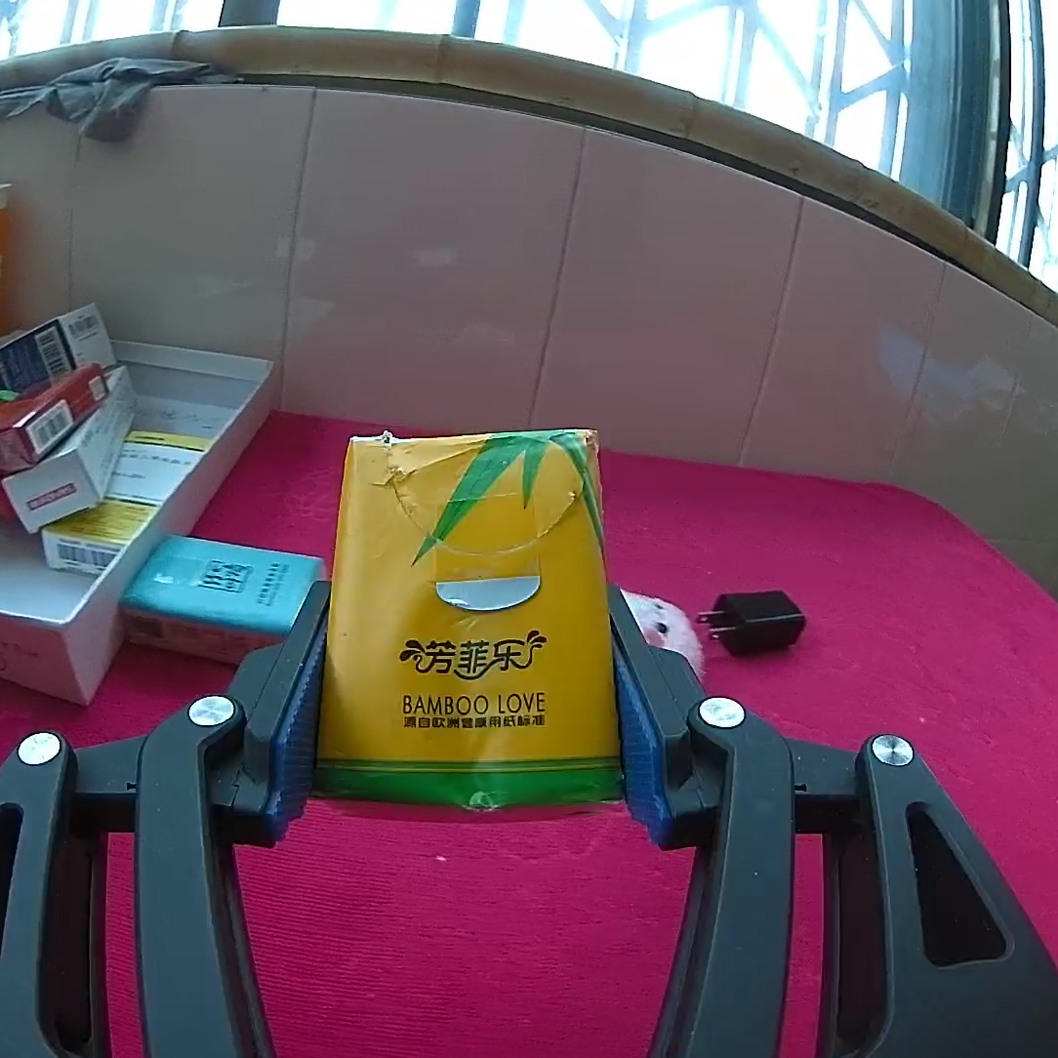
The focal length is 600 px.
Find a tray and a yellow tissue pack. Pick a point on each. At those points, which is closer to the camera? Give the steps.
Tray: at (80, 649), depth ≈ 16.7 cm
Yellow tissue pack: at (470, 600), depth ≈ 9.7 cm
Compare the depths: 9.7 < 16.7
Closer: yellow tissue pack
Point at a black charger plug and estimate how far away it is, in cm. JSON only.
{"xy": [753, 622], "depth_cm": 25.3}
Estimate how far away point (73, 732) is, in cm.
16.1
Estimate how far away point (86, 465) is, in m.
0.226
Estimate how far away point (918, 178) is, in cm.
57.1
